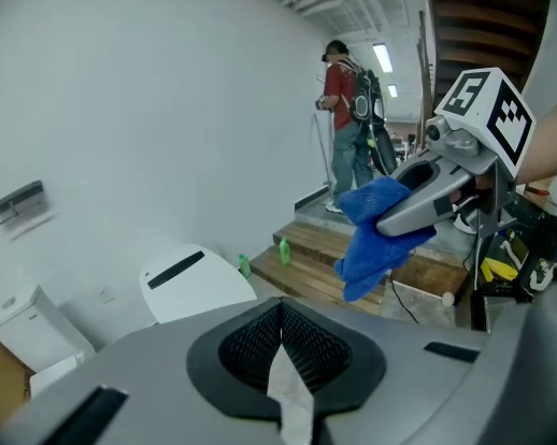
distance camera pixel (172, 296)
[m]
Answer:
It's roughly 0.590 meters from the lens.
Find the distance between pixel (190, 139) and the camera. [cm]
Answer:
It's about 80.9 centimeters away.
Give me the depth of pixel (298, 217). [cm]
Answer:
I'd estimate 173.3 centimeters.
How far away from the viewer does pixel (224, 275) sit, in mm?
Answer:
Maybe 715 millimeters.
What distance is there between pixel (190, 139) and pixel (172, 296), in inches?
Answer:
I'd say 32.4 inches.
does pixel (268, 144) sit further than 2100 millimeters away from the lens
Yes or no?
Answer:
no
